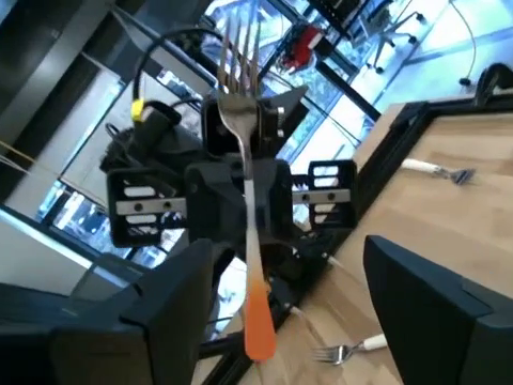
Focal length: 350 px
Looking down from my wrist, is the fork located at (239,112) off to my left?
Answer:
yes
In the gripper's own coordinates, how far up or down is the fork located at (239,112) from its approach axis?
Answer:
up by 3.1 cm
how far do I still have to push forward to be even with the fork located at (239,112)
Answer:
about 9.3 cm
